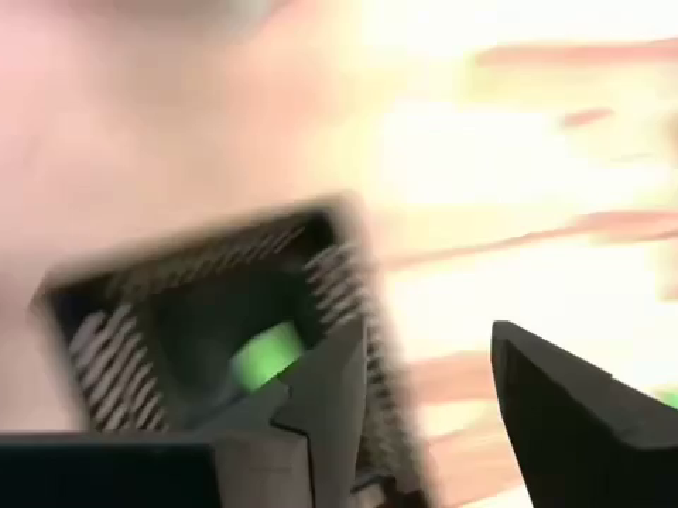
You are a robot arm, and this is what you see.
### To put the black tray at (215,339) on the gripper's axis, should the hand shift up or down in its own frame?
In gripper coordinates, the vertical direction toward the black tray at (215,339) is down.

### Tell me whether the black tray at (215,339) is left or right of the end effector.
Left, I think.

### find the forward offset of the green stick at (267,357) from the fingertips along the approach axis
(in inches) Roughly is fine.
The green stick at (267,357) is 4in ahead.

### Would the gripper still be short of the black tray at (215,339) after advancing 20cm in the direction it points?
No.

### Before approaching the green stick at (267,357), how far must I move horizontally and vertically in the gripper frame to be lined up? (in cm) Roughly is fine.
It's 7cm left and 7cm down in the gripper's frame.

